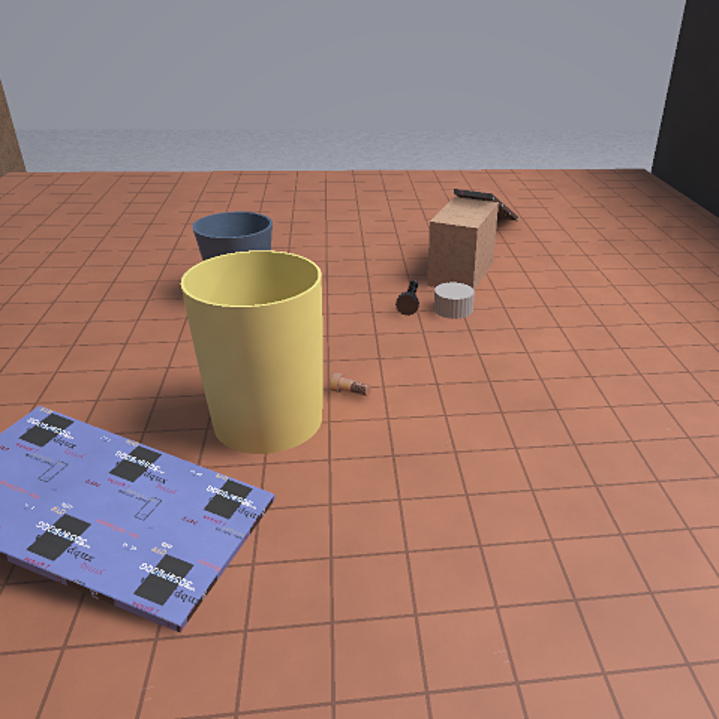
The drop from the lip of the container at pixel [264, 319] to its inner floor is 122 mm.
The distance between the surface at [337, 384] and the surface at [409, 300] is 158 mm.
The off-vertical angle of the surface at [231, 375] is 3 deg.
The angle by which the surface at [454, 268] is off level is 90 deg.
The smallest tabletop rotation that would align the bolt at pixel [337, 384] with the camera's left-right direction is 27 deg.
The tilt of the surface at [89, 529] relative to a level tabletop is 10 deg.
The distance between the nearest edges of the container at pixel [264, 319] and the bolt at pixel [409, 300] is 166 mm.
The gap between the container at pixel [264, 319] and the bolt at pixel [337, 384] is 16 mm.
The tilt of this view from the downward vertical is 59 deg.
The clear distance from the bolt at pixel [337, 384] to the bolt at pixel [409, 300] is 141 mm.
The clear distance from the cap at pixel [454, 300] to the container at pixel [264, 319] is 190 mm.
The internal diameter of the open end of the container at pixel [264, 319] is 91 mm.
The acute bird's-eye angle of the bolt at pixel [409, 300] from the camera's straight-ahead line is 13 deg.
